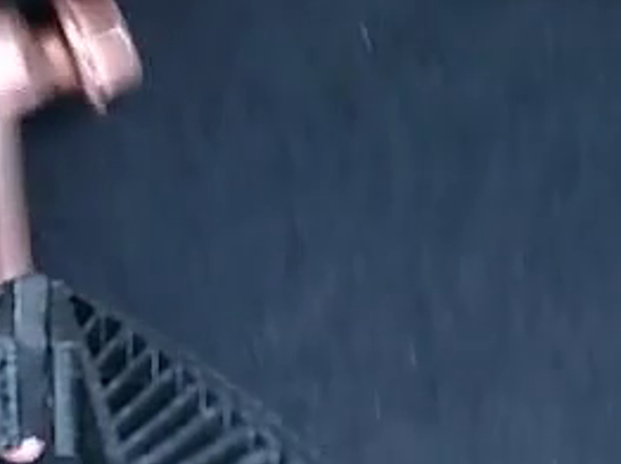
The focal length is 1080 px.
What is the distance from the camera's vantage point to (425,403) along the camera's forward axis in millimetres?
184

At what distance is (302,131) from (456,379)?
5.1 centimetres

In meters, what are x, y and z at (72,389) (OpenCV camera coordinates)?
(-0.026, 0.017, 0.115)

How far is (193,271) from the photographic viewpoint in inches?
6.38

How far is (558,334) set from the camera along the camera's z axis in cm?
19.1

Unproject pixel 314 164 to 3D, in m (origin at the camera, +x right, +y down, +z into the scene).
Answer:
(0.001, -0.010, 0.166)

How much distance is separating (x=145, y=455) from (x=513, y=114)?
10.1 centimetres

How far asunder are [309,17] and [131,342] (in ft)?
0.211

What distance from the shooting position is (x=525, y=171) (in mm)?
181

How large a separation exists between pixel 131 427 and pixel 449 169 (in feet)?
0.287

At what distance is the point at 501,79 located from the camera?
176 mm

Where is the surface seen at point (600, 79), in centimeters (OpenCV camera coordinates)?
(4.6, -2.5, 18.2)

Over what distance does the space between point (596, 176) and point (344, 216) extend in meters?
0.044

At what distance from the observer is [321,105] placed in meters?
0.165

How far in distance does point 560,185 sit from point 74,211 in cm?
8.0

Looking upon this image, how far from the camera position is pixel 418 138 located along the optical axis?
173mm

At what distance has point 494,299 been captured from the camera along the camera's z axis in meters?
0.185

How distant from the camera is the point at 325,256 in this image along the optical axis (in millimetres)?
171
